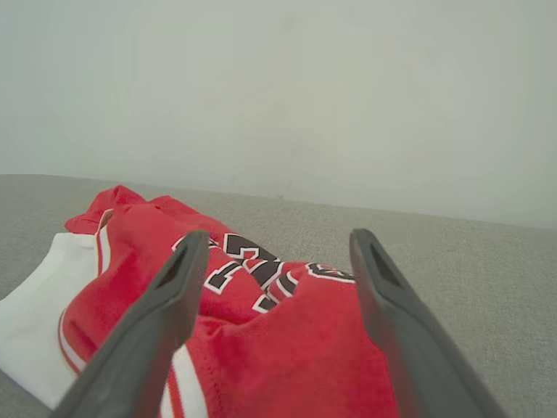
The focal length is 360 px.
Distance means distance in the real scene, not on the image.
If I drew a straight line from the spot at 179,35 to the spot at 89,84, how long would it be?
0.200m
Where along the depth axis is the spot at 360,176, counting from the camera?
0.543m
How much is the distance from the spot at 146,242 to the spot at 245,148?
0.366m
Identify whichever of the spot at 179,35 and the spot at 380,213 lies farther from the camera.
the spot at 179,35
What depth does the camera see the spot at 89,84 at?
0.603m
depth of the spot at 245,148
0.577m
